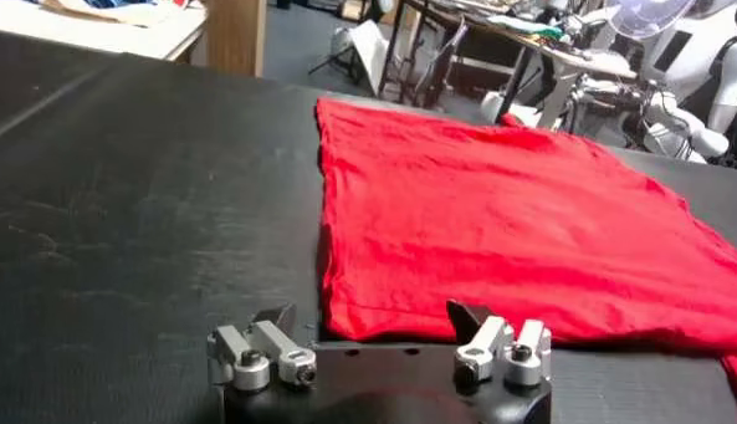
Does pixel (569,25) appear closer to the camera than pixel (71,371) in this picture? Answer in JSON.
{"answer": false}
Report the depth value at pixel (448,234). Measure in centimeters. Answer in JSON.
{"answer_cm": 36}
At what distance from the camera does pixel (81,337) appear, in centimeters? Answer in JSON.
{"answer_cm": 21}
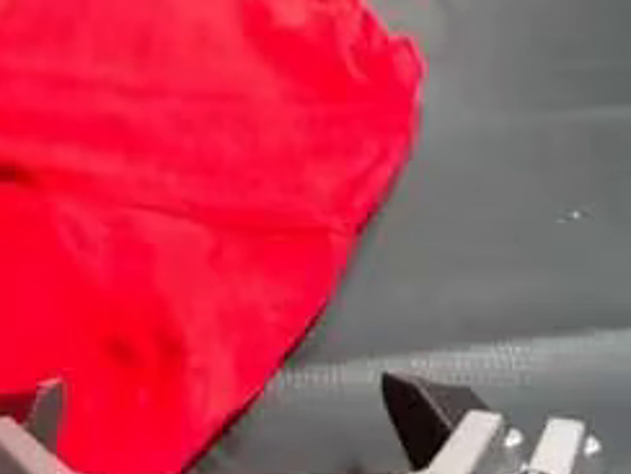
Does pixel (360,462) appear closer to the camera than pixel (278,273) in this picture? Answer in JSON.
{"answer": true}
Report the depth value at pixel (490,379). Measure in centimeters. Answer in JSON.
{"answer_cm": 27}
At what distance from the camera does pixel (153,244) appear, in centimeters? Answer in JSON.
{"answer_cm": 28}
